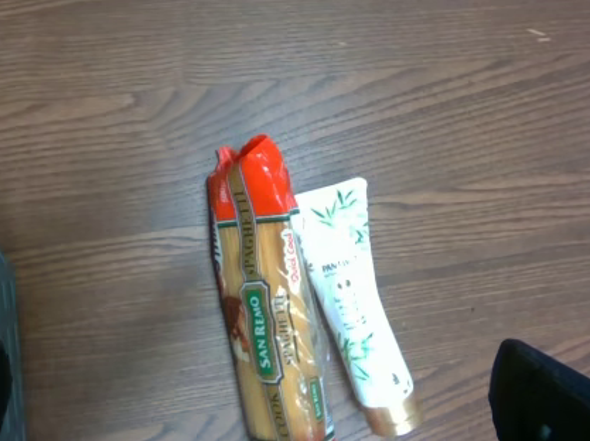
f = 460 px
1. hmm, the white Pantene sachet at 331,219... left of my hand or right? Answer in a sentence.
For the white Pantene sachet at 331,219, it's right.
2. Along the gripper's pointing direction, how far is the fingertip plane from the white Pantene sachet at 331,219 (m)? Tell me briefly.
0.267 m from the fingertips.
